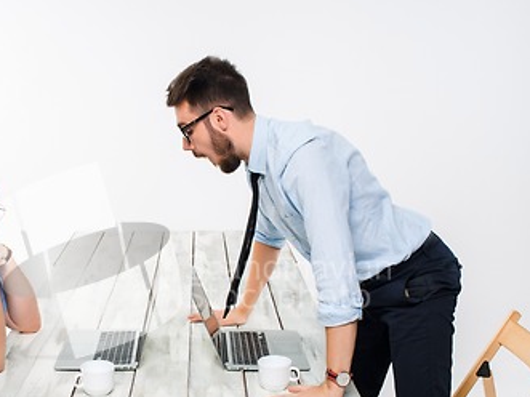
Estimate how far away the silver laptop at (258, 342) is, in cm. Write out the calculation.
Edges: (191, 296), (310, 369)
Real span ≈ 34.5 cm
Span in pixels = √((310 − 191)² + (369 − 296)²) = 140 px
Focal length ≈ 800 px
Depth = focal length × real span ÷ span in pixels = 800 × 34.5 ÷ 140 = 197.1 cm
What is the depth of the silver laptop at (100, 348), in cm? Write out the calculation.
Edges: (60, 351), (141, 350)
Real span ≈ 20.3 cm
Span in pixels = √((141 − 60)² + (351 − 350)²) = 81 px
Depth = focal length × real span ÷ span in pixels = 800 × 20.3 ÷ 81 = 200.5 cm
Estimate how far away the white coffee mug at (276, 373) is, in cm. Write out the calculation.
Edges: (257, 373), (300, 373)
Real span ≈ 9.2 cm
Span in pixels = 300 − 257 = 43 px
Depth = focal length × real span ÷ span in pixels = 800 × 9.2 ÷ 43 = 171.2 cm
